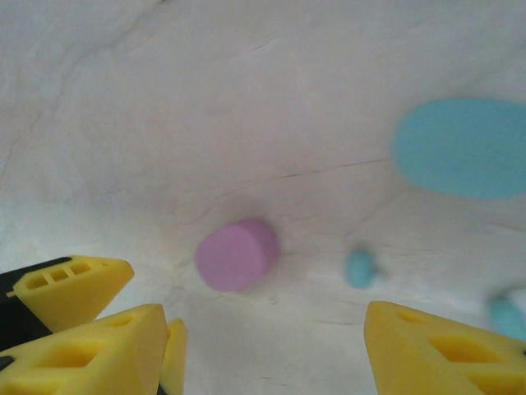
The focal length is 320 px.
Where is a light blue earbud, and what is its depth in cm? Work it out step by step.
Location: (361, 268)
Opposite edges: (350, 284), (370, 253)
Size in the image = √((370 - 350)² + (284 - 253)²) = 37 px
True size ≈ 2.1 cm
Depth = focal length · true size / size in the image = 320 · 2.1 / 37 = 18.2 cm
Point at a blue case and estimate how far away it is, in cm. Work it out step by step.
Location: (464, 148)
Opposite edges: (459, 99), (459, 195)
Size in the image = 195 - 99 = 96 px
True size ≈ 4.0 cm
Depth = focal length · true size / size in the image = 320 · 4.0 / 96 = 13.3 cm
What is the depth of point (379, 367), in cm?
8.3
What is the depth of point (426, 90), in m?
0.16
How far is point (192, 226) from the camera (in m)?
0.25
